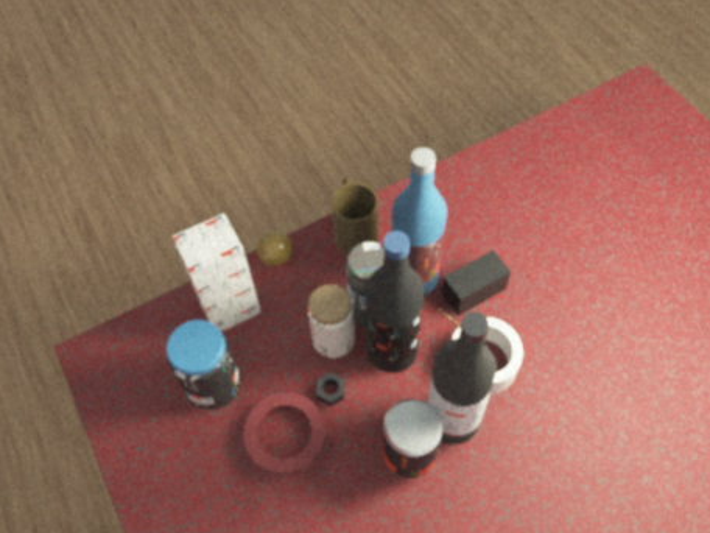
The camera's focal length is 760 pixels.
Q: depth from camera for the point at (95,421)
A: approximately 1.098 m
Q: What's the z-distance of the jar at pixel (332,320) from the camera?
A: approximately 1.035 m
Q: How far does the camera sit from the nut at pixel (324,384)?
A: approximately 1.105 m
